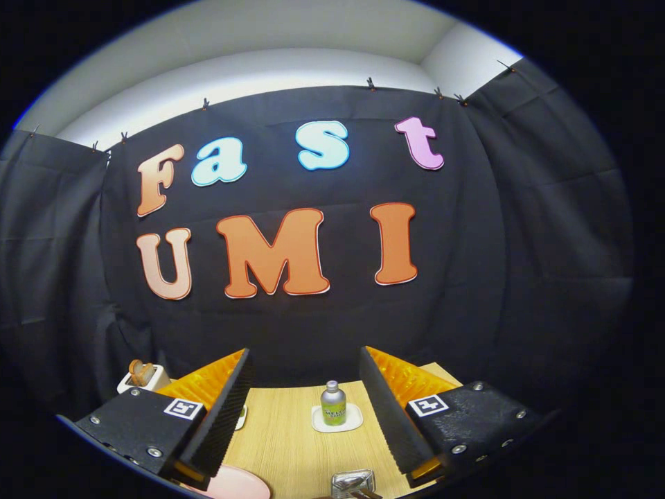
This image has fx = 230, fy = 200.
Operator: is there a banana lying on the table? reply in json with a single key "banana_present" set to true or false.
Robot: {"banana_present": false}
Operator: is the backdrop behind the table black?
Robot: yes, there's a black cloth hanging behind the table.
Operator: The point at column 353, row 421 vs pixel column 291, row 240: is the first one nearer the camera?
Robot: Yes.
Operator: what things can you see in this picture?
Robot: i can see a wooden table, a silver and green bottle on a white dish, a pink round-edged item, a metallic item at the front, a white container with brown things in it, big colorful letters on a black curtain, and the two gripper jaws.
